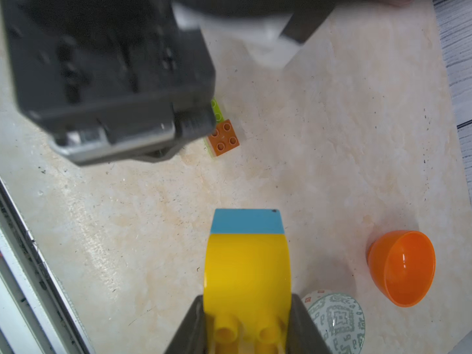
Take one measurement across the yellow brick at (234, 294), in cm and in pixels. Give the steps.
Real size ≈ 3.1 cm
Edges: (203, 294), (291, 295)
Apparent size = √((291 - 203)² + (295 - 294)²) = 88 px
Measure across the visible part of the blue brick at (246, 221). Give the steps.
Real size ≈ 3.0 cm
Edges: (212, 221), (282, 221)
Apparent size = 282 - 212 = 70 px
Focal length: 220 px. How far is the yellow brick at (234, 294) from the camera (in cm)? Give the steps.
Depth = focal length · real size / apparent size = 220 · 3.1 / 88 = 7.8 cm
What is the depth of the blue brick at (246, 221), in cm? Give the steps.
Depth = focal length · real size / apparent size = 220 · 3.0 / 70 = 9.4 cm
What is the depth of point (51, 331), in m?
0.237
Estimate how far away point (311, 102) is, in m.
0.332
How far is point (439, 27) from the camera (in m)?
0.448
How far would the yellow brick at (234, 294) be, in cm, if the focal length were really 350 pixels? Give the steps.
Depth = focal length · real size / apparent size = 350 · 3.1 / 88 = 12.3 cm
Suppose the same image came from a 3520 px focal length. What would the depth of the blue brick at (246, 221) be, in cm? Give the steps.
Depth = focal length · real size / apparent size = 3520 · 3.0 / 70 = 150.9 cm
